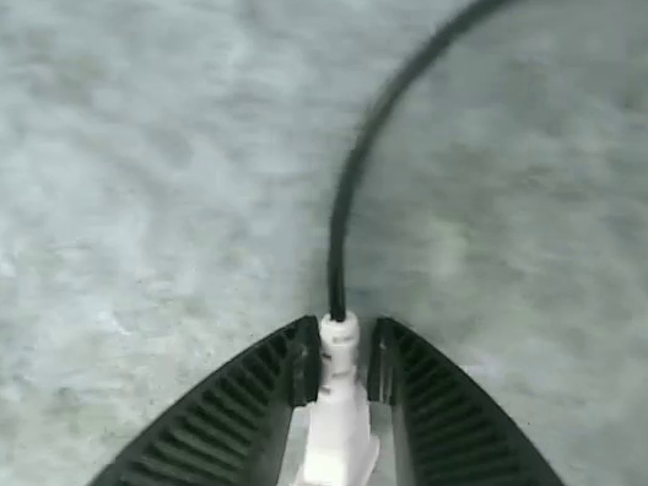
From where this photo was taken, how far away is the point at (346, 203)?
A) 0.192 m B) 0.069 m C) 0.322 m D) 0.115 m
D
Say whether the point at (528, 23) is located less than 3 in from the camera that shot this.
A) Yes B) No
B
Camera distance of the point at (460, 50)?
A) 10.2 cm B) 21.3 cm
A
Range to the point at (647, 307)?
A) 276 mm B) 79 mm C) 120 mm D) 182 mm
C
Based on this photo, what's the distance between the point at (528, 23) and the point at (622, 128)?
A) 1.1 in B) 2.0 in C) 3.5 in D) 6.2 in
A
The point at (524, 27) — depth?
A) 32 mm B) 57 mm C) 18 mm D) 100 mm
D
